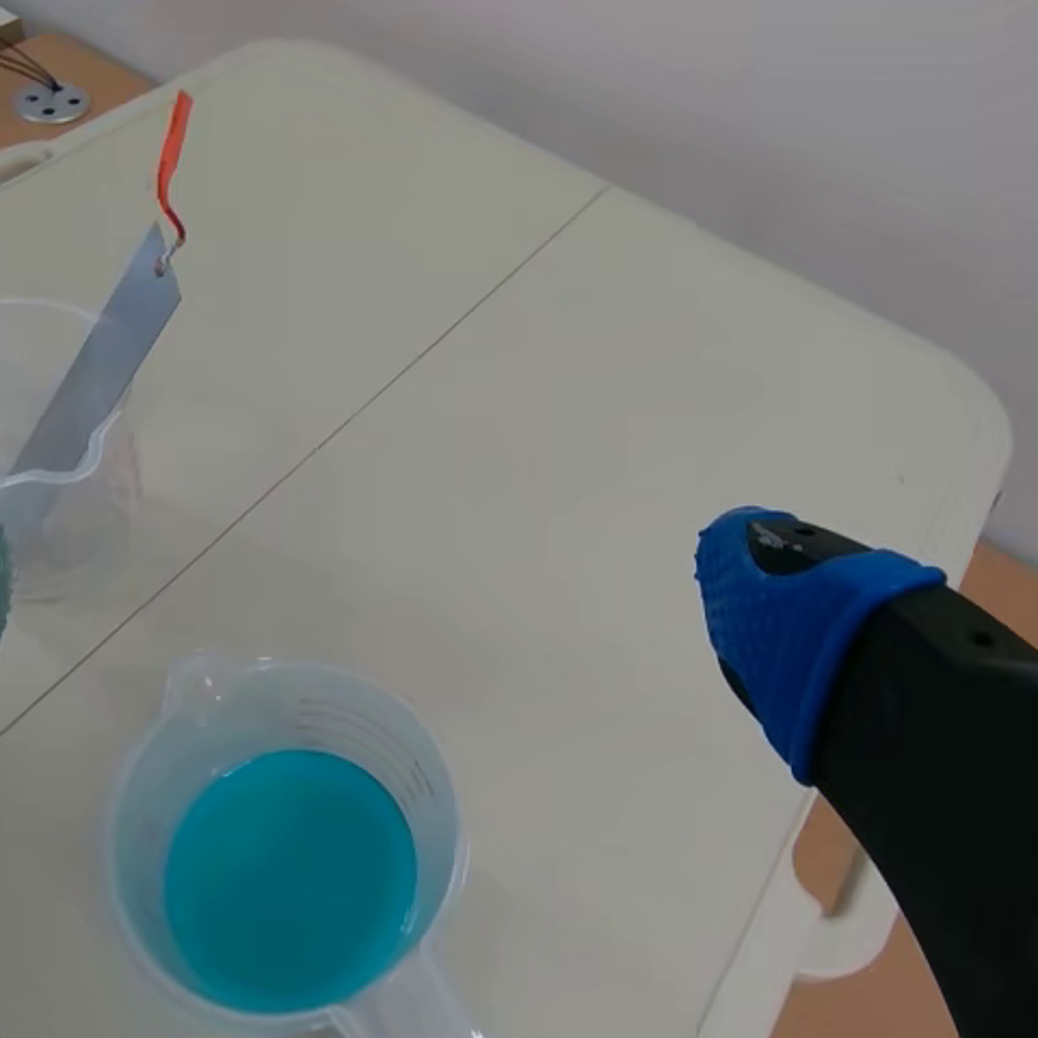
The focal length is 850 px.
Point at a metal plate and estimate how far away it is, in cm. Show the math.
Pixel: (37, 102)
Edges: (14, 102), (89, 102)
Size in the image = 89 − 14 = 75 px
Physical size ≈ 7.7 cm
Distance = focal length × physical size ÷ size in the image = 850 × 7.7 ÷ 75 = 87.3 cm
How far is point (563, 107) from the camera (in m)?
0.67
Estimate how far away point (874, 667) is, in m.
0.08
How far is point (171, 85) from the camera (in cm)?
54.6
